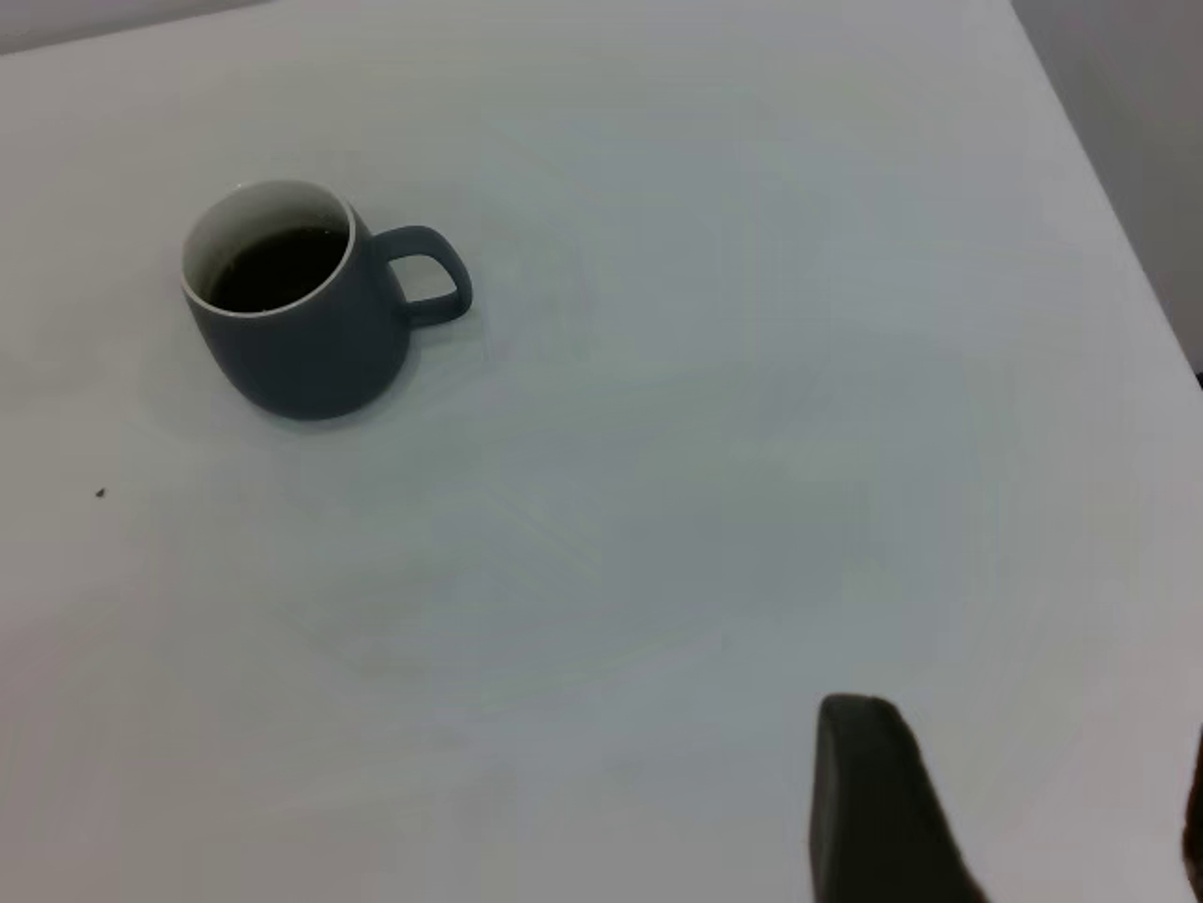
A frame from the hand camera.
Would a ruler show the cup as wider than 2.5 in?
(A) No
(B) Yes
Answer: B
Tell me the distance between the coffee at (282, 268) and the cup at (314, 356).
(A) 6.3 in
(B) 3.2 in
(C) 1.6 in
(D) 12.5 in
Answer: B
